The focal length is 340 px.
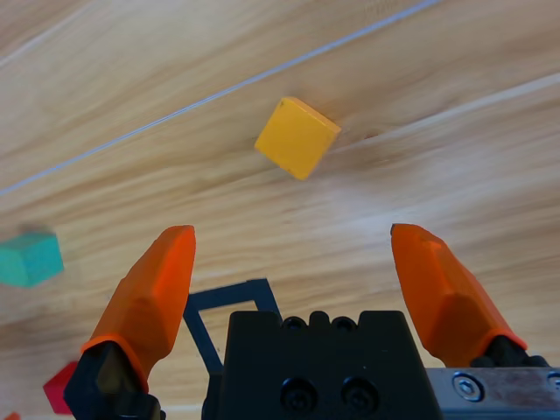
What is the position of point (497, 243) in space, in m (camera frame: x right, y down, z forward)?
(0.154, 0.019, 0.240)

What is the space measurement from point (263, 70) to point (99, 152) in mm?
169

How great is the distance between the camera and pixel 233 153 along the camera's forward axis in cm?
27.2

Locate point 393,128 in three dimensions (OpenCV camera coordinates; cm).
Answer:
(7.8, -6.1, 23.4)

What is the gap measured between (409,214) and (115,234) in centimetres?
26.6

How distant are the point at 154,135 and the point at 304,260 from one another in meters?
0.162

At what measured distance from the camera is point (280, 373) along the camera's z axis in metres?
0.067

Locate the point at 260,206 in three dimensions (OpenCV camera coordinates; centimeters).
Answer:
(-1.6, -0.9, 28.0)

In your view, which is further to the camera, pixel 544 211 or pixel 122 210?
pixel 122 210

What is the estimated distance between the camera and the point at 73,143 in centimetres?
31.1

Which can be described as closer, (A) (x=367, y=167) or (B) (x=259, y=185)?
(A) (x=367, y=167)

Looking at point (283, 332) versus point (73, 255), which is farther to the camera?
point (73, 255)

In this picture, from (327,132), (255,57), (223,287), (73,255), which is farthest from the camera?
(73,255)

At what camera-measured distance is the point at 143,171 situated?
0.982 ft

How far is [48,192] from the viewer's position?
0.338 m

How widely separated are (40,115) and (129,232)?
0.132 m

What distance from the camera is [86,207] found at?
330 mm

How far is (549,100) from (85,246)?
401 mm

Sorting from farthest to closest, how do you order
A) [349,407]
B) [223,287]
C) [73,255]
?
[73,255] > [223,287] > [349,407]

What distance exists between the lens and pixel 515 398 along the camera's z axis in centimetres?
7.1

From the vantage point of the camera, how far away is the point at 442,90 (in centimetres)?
21.9

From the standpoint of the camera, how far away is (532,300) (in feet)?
0.806

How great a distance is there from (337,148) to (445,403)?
0.654 feet
